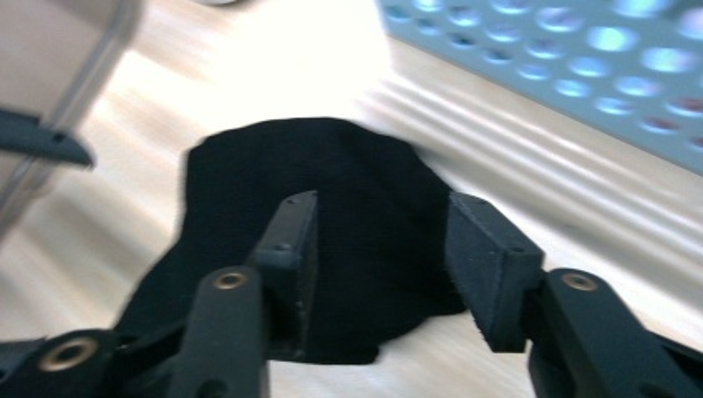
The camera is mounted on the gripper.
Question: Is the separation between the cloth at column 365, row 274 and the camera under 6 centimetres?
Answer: no

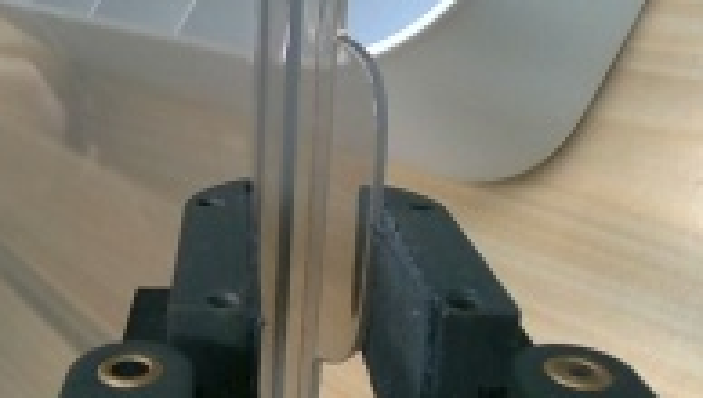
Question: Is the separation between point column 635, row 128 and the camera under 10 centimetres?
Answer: no

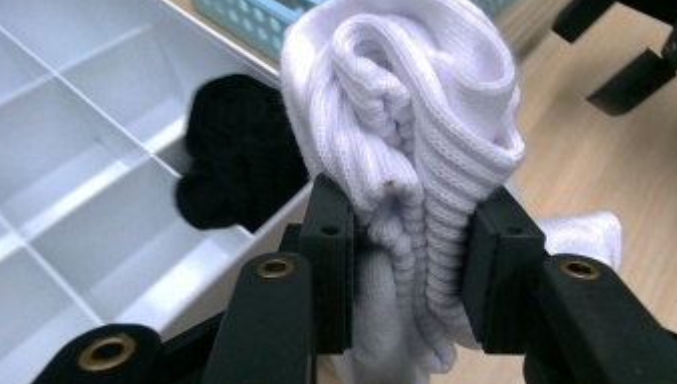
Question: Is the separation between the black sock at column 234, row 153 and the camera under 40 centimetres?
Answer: yes

